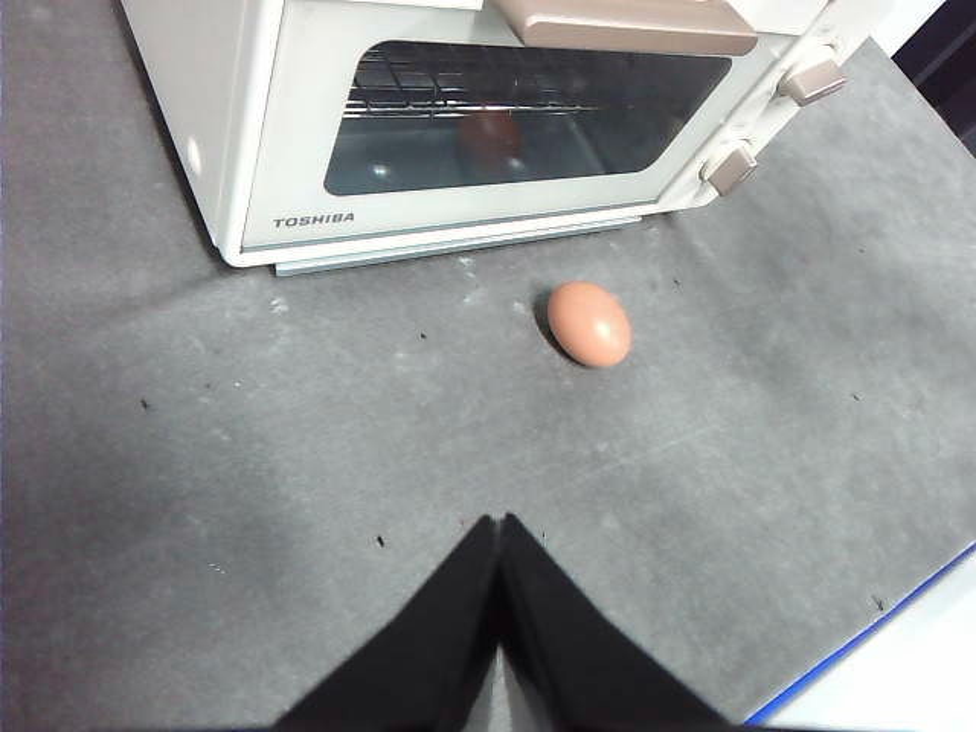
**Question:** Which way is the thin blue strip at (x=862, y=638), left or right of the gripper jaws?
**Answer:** right

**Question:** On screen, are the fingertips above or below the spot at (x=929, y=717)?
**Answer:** above

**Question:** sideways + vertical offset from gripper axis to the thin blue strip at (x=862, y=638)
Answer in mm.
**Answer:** 217 to the right / 228 down

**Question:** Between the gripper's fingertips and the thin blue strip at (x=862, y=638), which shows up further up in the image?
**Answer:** the gripper's fingertips

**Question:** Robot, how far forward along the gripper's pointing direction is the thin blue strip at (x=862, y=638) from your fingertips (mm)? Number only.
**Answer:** 229

